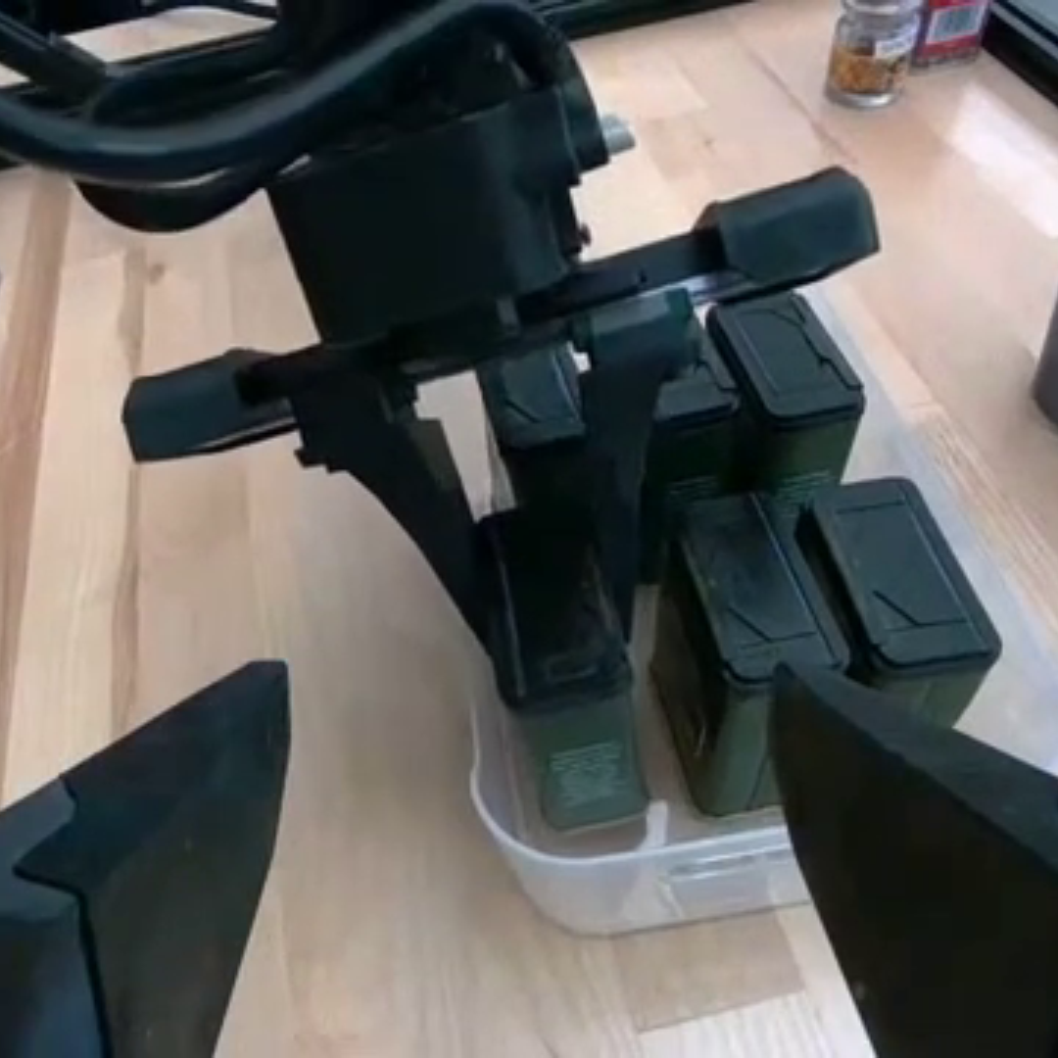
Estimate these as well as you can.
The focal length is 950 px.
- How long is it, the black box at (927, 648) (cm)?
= 6.4
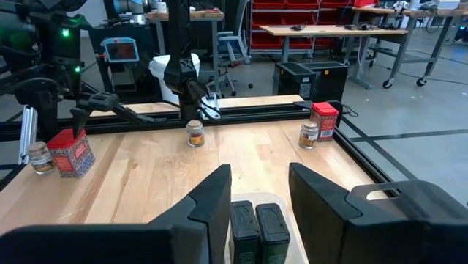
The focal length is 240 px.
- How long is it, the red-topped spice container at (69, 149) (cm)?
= 10.0
